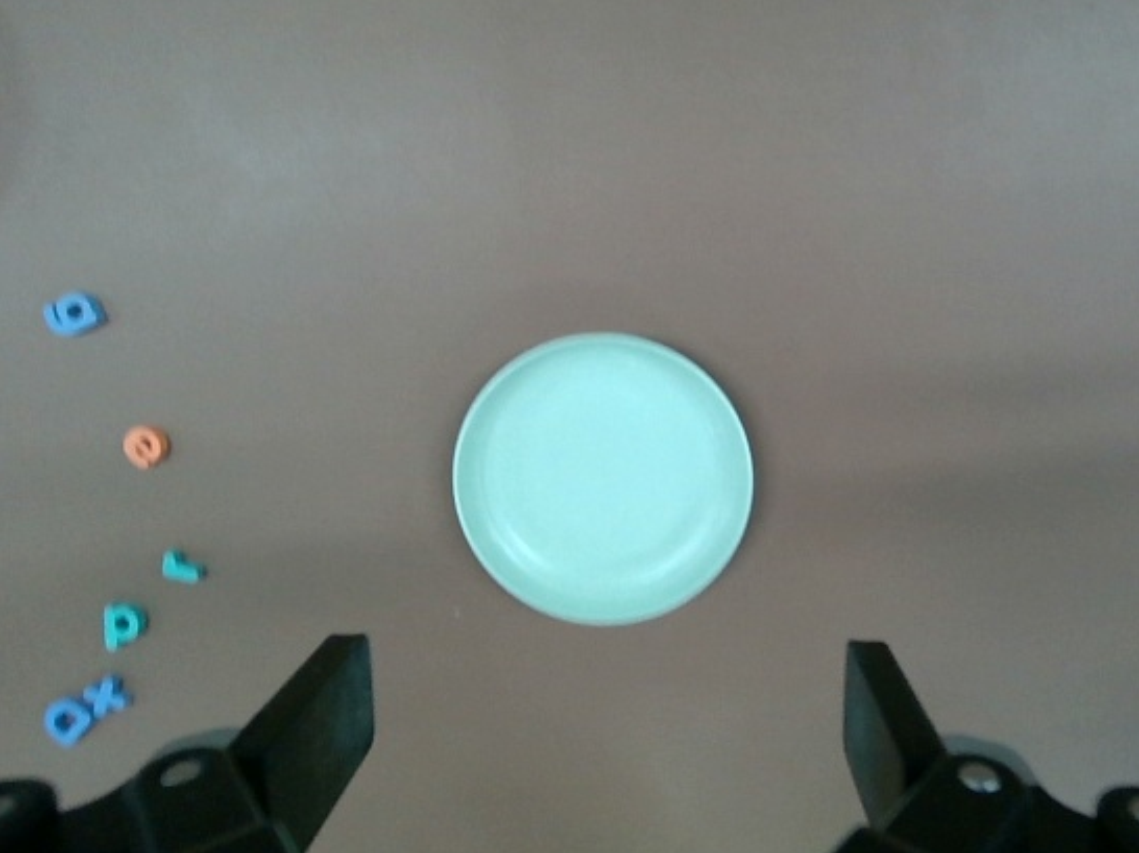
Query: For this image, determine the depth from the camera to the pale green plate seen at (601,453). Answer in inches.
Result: 21.7 inches
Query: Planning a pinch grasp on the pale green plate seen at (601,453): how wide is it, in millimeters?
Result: 198 millimeters
